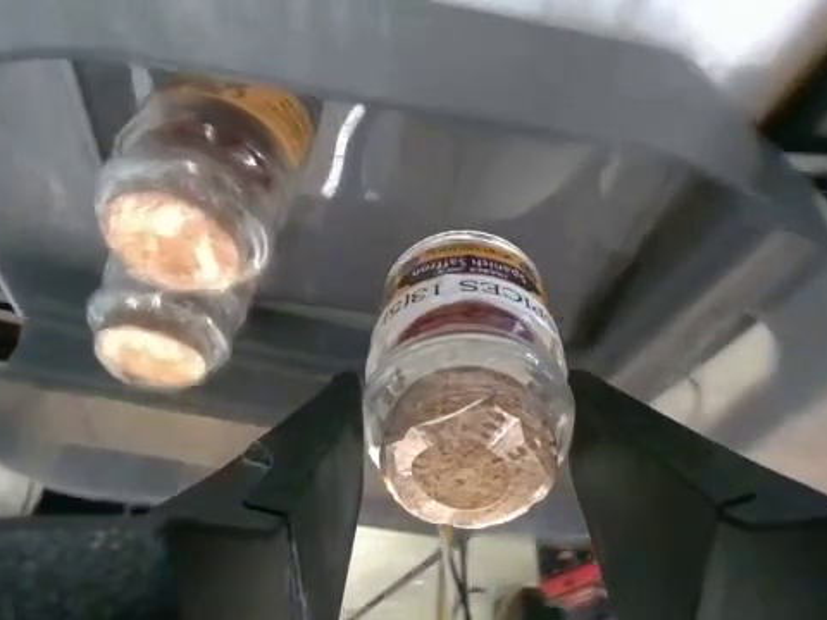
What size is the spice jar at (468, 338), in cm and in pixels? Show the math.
Physical size ≈ 5.9 cm
Edges: (468, 231), (468, 527)
Size in the image = 527 - 231 = 296 px
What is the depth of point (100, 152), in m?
0.18
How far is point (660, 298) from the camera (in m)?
0.20
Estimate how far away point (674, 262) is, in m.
0.19
